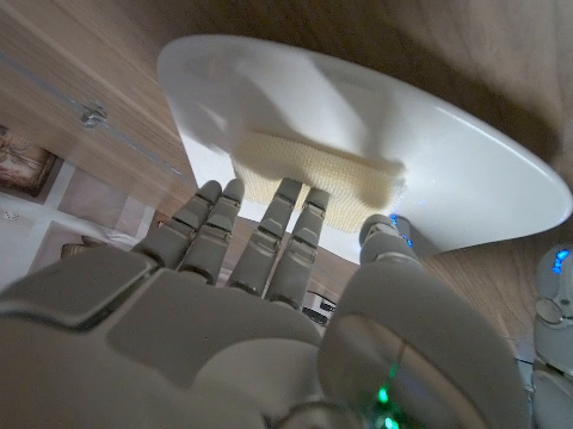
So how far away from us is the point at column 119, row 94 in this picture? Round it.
approximately 0.20 m

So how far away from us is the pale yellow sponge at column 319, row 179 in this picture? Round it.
approximately 0.14 m

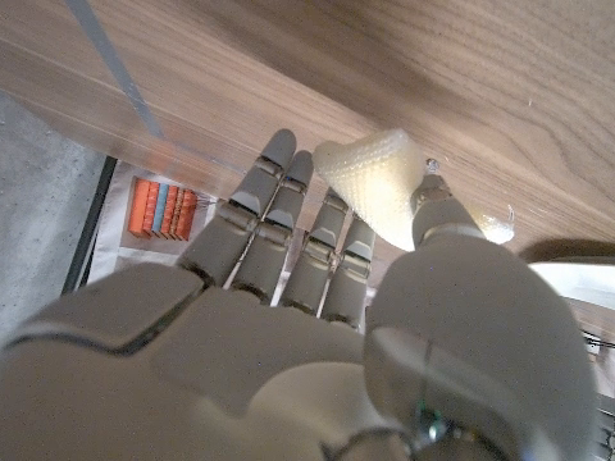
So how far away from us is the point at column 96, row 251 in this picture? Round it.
approximately 0.61 m

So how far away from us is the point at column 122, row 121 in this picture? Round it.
approximately 0.38 m

